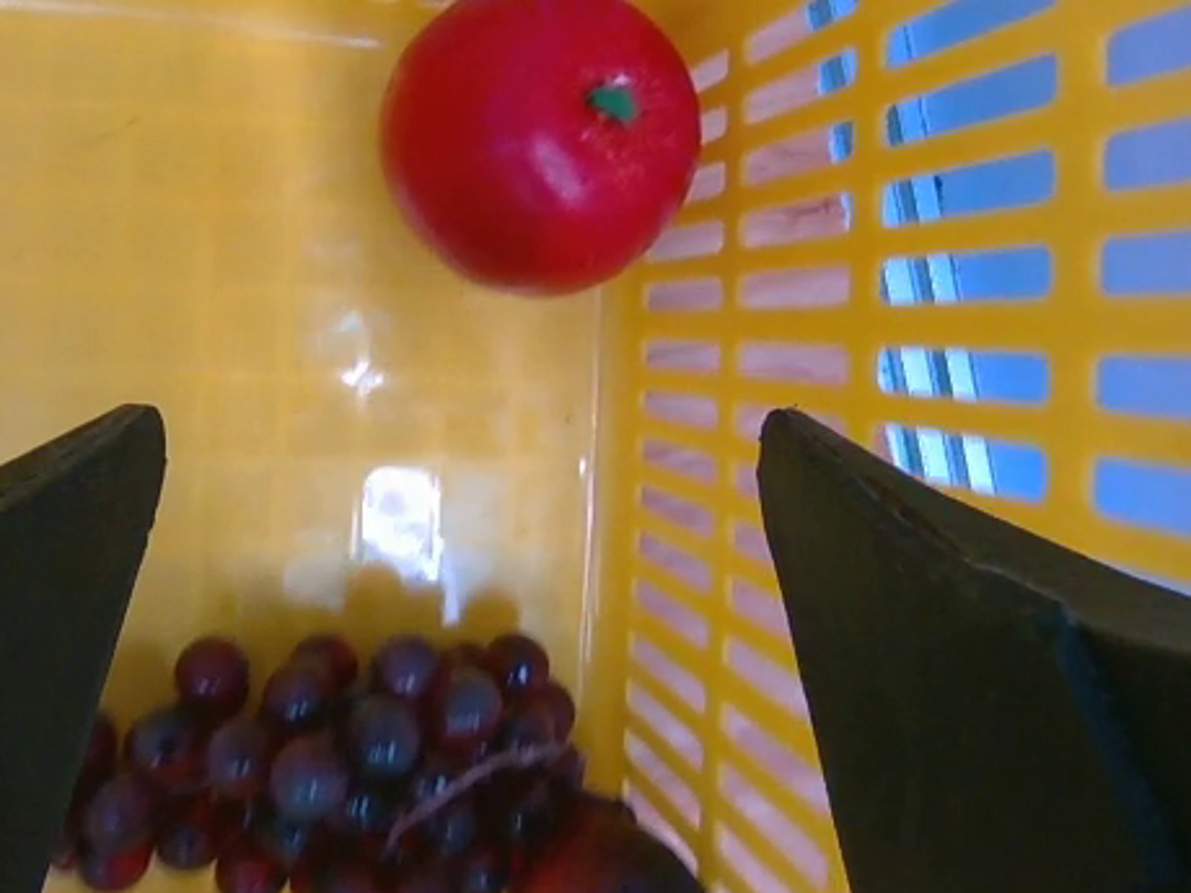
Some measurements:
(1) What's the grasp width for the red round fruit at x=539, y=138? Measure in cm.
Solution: My estimate is 7.4 cm.
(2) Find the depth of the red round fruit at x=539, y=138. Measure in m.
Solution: I'd estimate 0.226 m.
